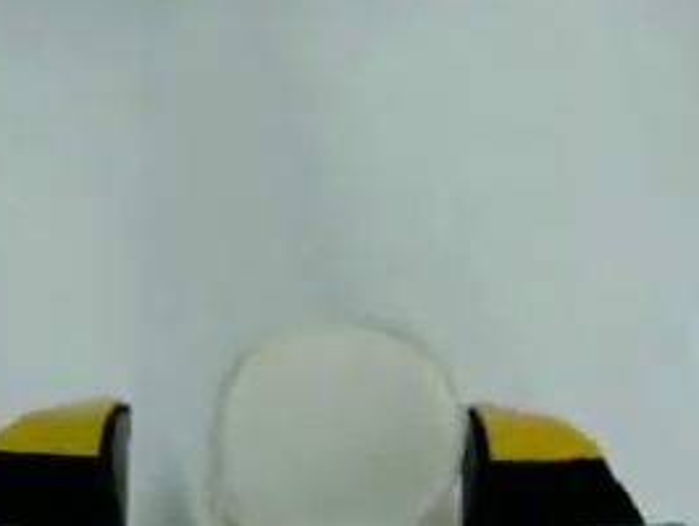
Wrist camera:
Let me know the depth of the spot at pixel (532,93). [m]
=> 0.320 m.
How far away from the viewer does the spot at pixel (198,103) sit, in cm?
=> 27.5 cm.
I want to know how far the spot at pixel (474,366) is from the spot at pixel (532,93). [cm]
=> 19.0 cm.
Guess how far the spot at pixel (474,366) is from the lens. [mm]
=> 212 mm.
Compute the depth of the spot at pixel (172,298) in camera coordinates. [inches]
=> 8.3 in.
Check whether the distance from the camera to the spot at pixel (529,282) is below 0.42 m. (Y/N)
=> Y.
